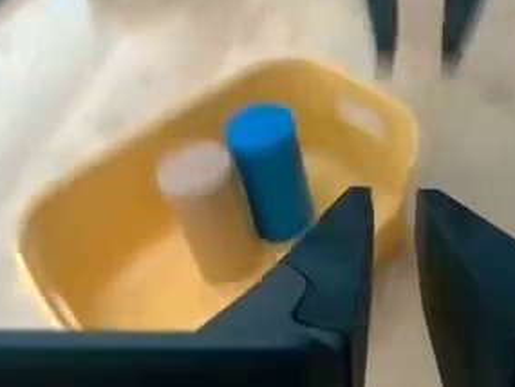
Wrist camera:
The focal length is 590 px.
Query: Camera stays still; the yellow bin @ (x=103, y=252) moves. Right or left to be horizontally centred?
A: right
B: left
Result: A
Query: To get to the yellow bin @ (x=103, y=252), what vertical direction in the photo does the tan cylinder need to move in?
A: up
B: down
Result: B
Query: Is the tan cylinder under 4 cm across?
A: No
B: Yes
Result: B
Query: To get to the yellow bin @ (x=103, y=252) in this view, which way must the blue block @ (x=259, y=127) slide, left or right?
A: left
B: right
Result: A
